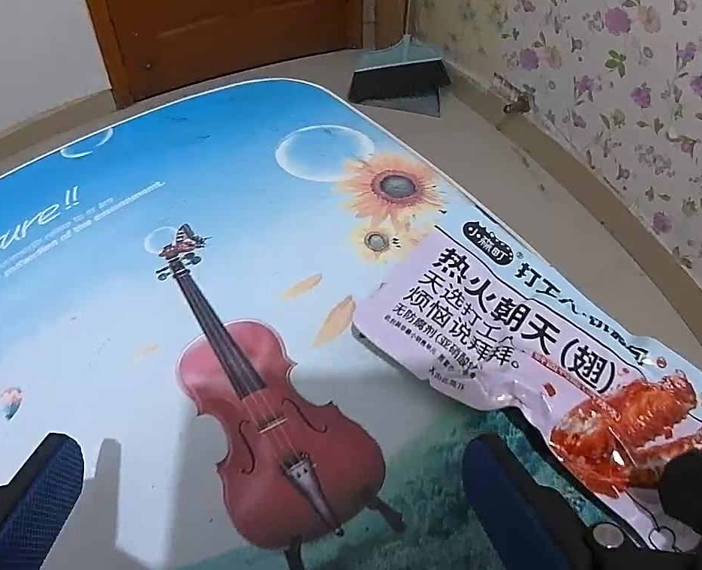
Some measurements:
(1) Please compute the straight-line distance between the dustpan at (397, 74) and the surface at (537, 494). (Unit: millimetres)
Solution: 1352 mm
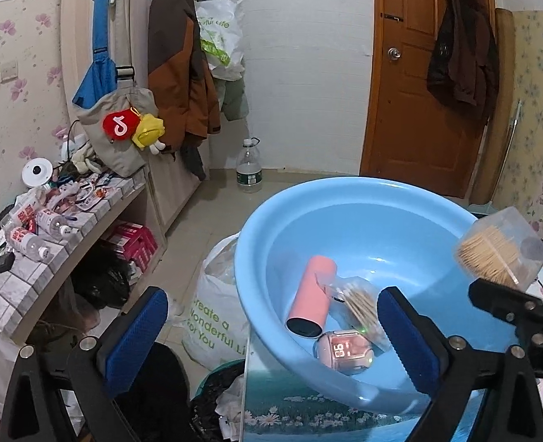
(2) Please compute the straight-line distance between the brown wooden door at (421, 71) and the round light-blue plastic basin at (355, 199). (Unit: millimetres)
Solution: 1452 mm
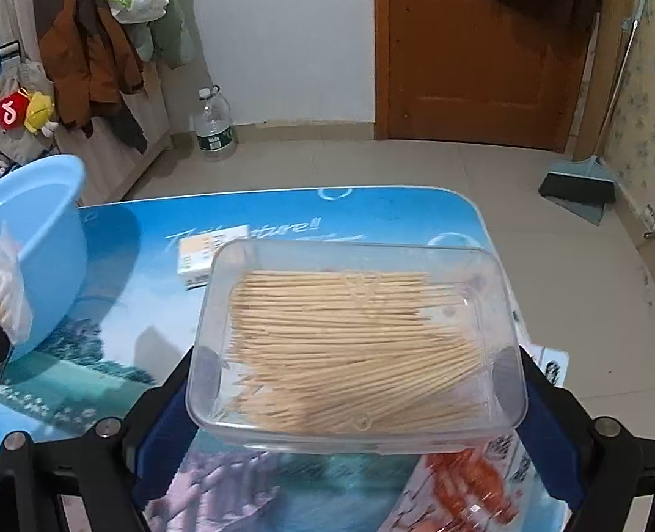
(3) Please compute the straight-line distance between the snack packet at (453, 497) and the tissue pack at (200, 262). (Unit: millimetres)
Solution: 247 mm
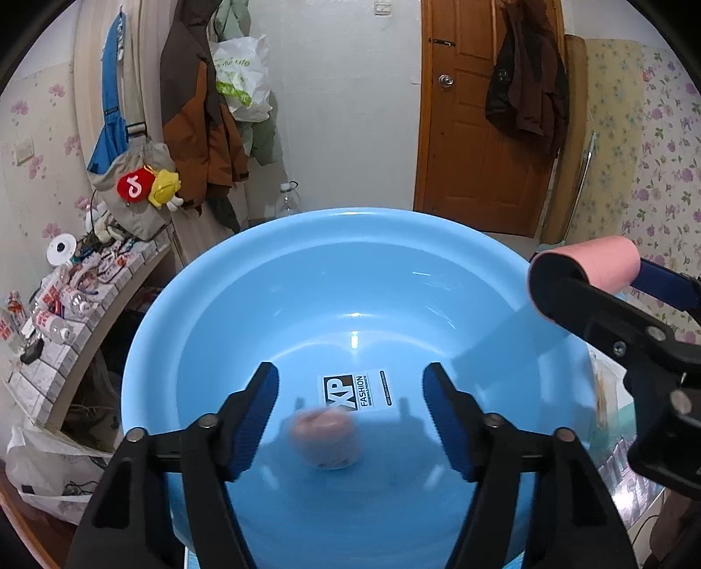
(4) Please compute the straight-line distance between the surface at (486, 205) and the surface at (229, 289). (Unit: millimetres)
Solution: 1659 mm
